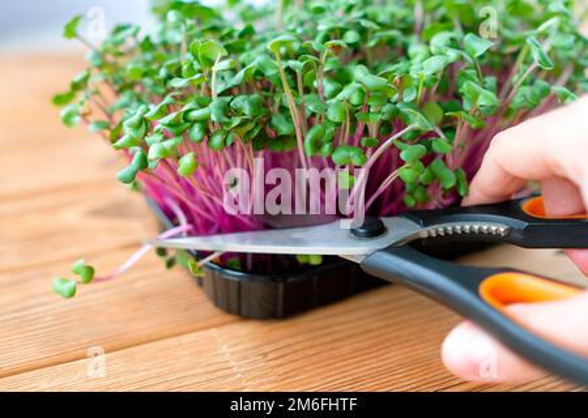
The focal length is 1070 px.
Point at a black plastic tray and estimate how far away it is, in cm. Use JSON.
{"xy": [297, 282], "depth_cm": 40.3}
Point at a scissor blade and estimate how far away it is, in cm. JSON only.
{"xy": [297, 239], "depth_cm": 37.9}
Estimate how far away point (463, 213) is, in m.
0.377
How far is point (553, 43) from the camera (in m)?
0.421
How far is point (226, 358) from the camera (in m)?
0.398
